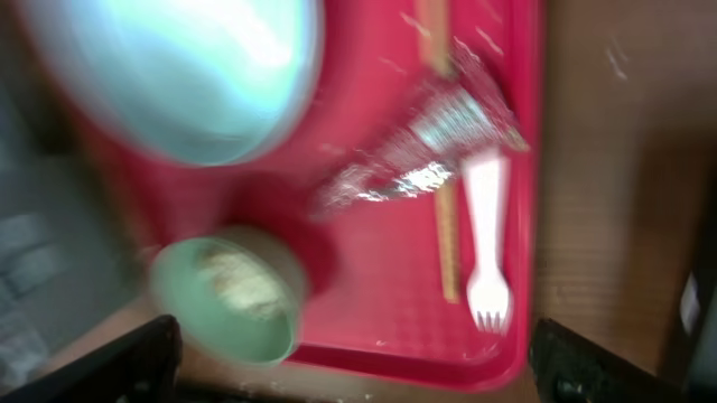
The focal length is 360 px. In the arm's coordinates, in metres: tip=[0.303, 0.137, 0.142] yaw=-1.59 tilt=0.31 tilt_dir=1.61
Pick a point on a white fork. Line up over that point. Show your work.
White fork: pixel (486, 167)
Going straight down, the gripper lands at: (432, 155)
Error right in the image ~ 0.032 m
Error up in the image ~ -0.001 m
Image right, in the arm's axes = (cos(yaw), sin(yaw)) = (cos(-1.59), sin(-1.59)) = (-0.019, -1.000)
Image up, in the arm's axes = (-sin(yaw), cos(yaw)) = (1.000, -0.019)
Move = error right * image right + error up * image up = 0.032 * (-0.019, -1.000) + (-0.001) * (1.000, -0.019) = (-0.002, -0.032) m
Target = tip + move = (0.303, 0.137) + (-0.002, -0.032) = (0.301, 0.105) m
Distance to move = sqrt((-0.002)**2 + (-0.032)**2) = 0.032 m
Lined up before the move (within 0.02 m)? 0.032 >= 0.02, so no
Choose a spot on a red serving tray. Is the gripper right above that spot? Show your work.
Red serving tray: pixel (384, 328)
Going straight down, the gripper lands at: (432, 155)
Error right in the image ~ -0.026 m
Error up in the image ~ -0.155 m
Image right, in the arm's axes = (cos(yaw), sin(yaw)) = (cos(-1.59), sin(-1.59)) = (-0.019, -1.000)
Image up, in the arm's axes = (-sin(yaw), cos(yaw)) = (1.000, -0.019)
Move = error right * image right + error up * image up = -0.026 * (-0.019, -1.000) + (-0.155) * (1.000, -0.019) = (-0.155, 0.029) m
Target = tip + move = (0.303, 0.137) + (-0.155, 0.029) = (0.148, 0.166) m
Distance to move = sqrt((-0.155)**2 + 0.029**2) = 0.158 m
Lined up (within 0.02 m)? 0.158 >= 0.02, so no
